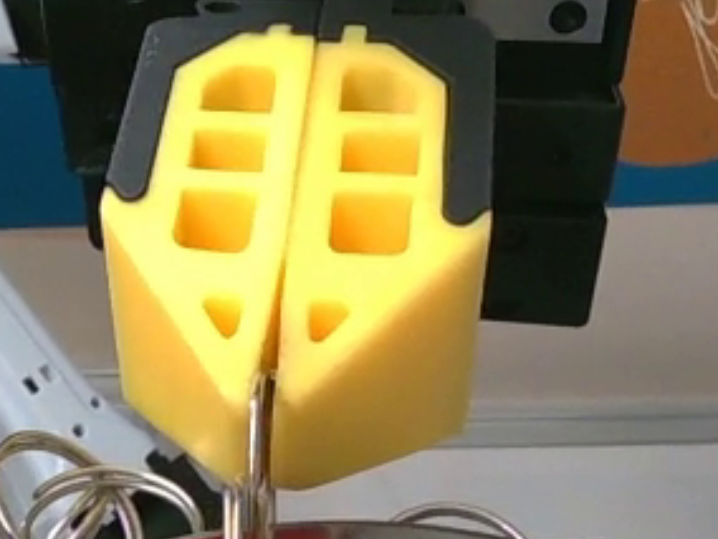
Input: So how far away from us is the point at (522, 193) in this picture? Reply in plain English.
Output: The distance from the camera to the point at (522, 193) is 18.2 centimetres.
Input: which one is more distant the point at (372, 315) or the point at (92, 277)
Reply in plain English.
Output: In this photo, of the point at (372, 315) and the point at (92, 277), the more distant one is the point at (92, 277).
Input: Okay, how far behind the point at (132, 456) does the point at (693, 441) sit? Reply in plain English.
Output: Subtracting the depth of the point at (132, 456) from that of the point at (693, 441) gives 27.7 centimetres.
Input: Find the distance between the point at (390, 26) and the point at (372, 315). Reply in plain English.
Output: Measured point to point, the point at (390, 26) and the point at (372, 315) are 5.2 centimetres apart.
